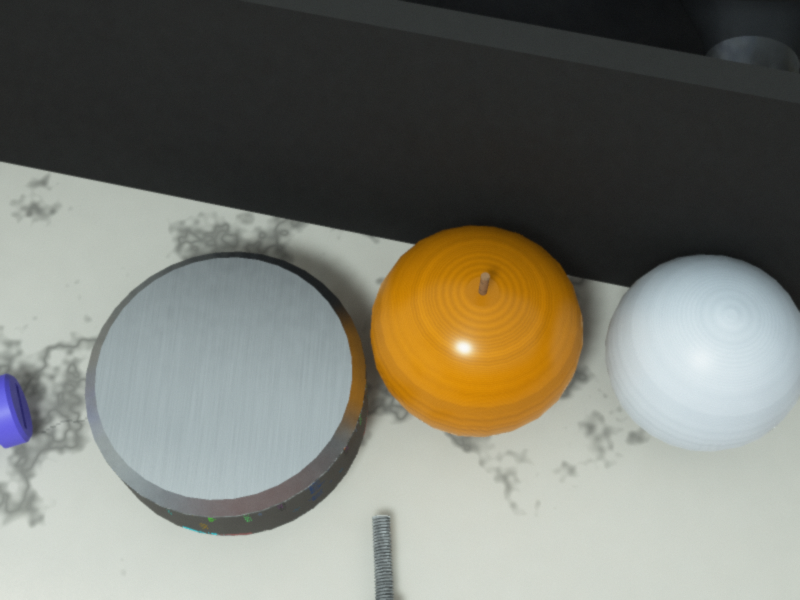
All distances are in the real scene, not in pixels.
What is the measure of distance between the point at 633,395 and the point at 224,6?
0.160 m

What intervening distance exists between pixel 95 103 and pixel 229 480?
0.126m

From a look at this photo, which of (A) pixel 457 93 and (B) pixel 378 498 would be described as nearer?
(A) pixel 457 93

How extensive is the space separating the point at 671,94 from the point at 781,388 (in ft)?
0.311

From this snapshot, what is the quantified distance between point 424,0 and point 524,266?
151mm

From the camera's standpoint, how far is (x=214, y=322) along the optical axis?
1.134ft

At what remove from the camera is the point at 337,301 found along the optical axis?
35.2cm

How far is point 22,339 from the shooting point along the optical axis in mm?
381

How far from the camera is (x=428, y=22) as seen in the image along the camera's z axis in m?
0.287

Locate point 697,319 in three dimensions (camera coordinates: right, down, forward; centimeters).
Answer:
(8.4, 0.6, 32.0)

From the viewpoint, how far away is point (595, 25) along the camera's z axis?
16.89 inches

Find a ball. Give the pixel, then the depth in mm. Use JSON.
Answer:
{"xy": [705, 353], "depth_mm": 318}

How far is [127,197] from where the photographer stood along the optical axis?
1.321 feet

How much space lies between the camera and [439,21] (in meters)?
0.287

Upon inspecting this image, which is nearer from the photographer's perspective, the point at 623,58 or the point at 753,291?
the point at 623,58

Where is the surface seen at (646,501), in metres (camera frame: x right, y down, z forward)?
(0.078, 0.064, 0.359)

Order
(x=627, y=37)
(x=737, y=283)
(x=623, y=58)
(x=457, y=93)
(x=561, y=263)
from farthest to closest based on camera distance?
(x=627, y=37) → (x=561, y=263) → (x=737, y=283) → (x=457, y=93) → (x=623, y=58)

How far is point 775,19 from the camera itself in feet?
1.173
